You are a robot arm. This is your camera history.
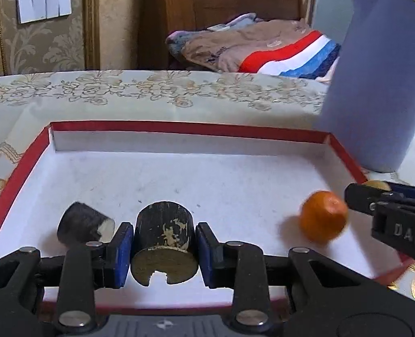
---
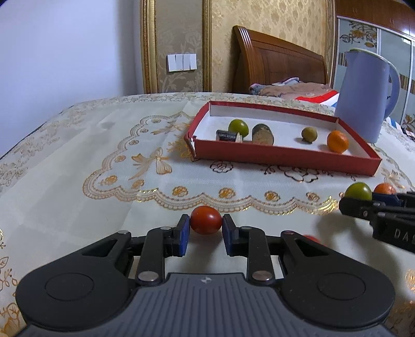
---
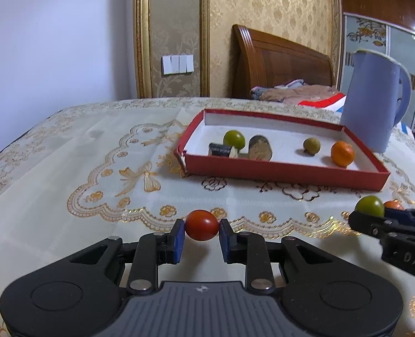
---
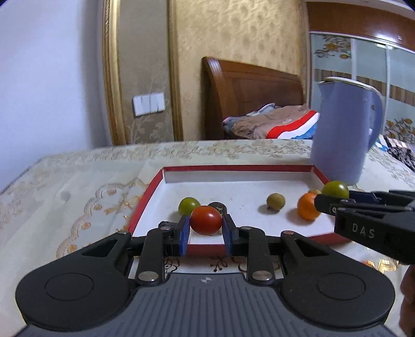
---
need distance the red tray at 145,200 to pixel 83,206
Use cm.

14.8 centimeters.

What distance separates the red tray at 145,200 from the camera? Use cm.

29.8 centimeters.

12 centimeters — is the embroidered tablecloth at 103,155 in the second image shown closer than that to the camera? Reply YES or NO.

NO.

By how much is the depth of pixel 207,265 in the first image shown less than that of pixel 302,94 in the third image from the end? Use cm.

101.4 centimeters.

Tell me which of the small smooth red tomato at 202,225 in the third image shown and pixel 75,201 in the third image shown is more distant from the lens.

Pixel 75,201 in the third image shown.

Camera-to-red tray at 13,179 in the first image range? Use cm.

21.3 centimeters.

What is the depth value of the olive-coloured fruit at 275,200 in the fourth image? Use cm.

29.4 centimeters.

